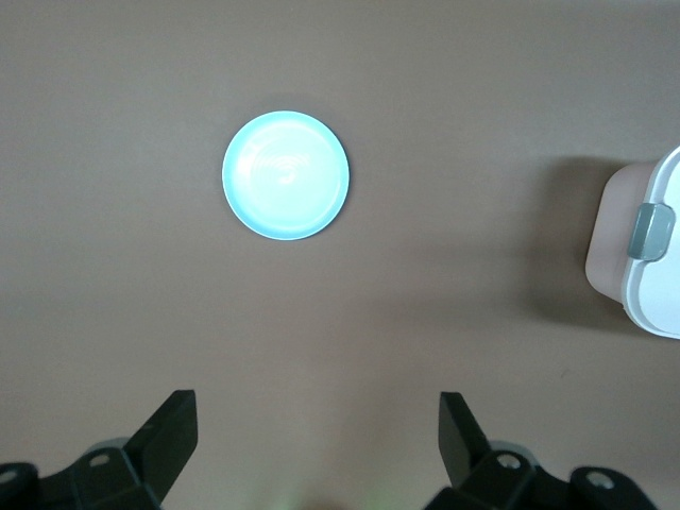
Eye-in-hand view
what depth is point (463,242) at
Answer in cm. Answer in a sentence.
It's 62.4 centimeters away.

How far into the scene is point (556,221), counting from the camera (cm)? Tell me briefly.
Depth: 61.5 centimeters.

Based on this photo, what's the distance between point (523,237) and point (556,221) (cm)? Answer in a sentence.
They're about 5.4 centimeters apart.

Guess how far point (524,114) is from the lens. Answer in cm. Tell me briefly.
Maybe 59.2 centimeters.

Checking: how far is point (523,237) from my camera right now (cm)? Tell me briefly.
Roughly 62.1 centimeters.

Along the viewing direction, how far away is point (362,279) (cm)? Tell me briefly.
Looks like 63.6 centimeters.

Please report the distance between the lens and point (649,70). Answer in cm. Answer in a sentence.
It's roughly 57.8 centimeters from the lens.

